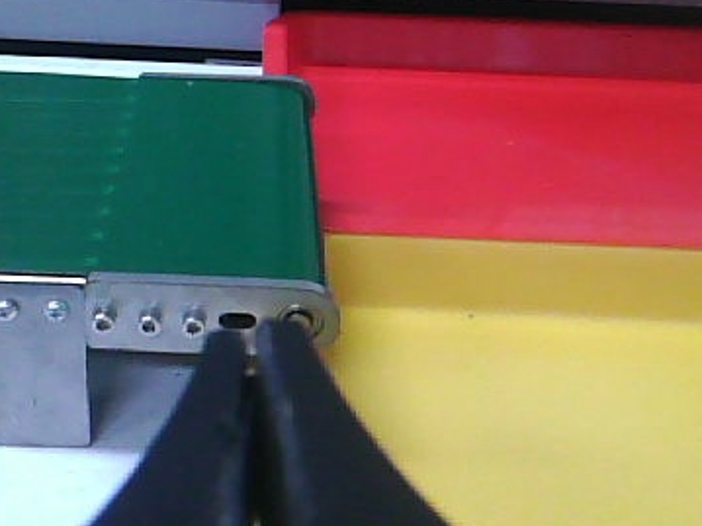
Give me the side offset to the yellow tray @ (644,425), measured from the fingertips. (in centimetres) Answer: 13.8 right
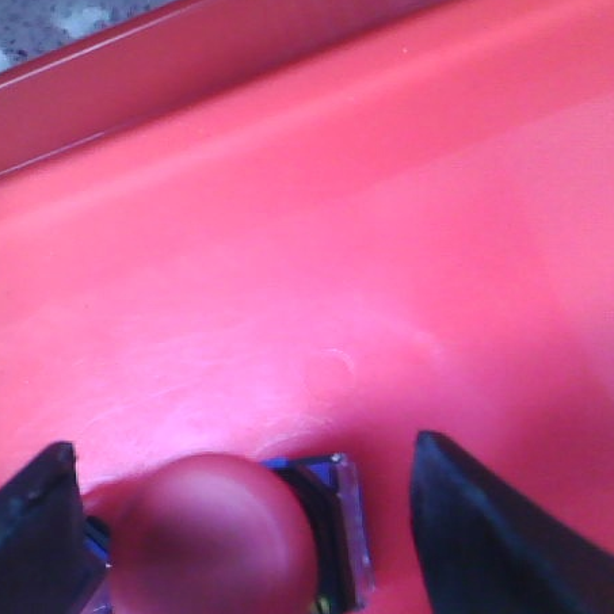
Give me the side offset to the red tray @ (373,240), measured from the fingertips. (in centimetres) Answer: 3.7 right
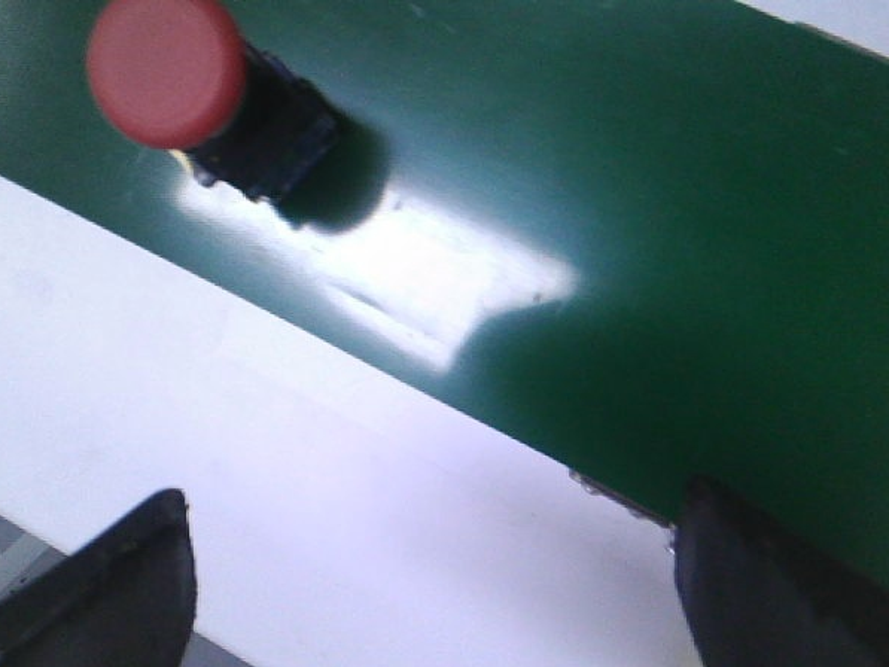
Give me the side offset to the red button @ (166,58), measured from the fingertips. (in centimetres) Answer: 6.3 left
